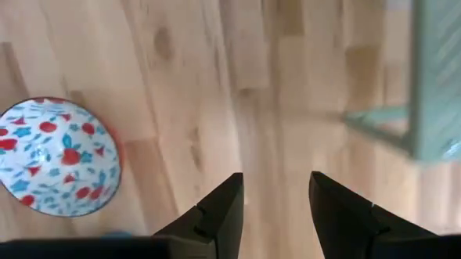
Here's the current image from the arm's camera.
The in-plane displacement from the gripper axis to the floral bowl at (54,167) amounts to 23.5 cm to the left and 7.2 cm down.
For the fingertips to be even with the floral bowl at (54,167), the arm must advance 15.6 cm.
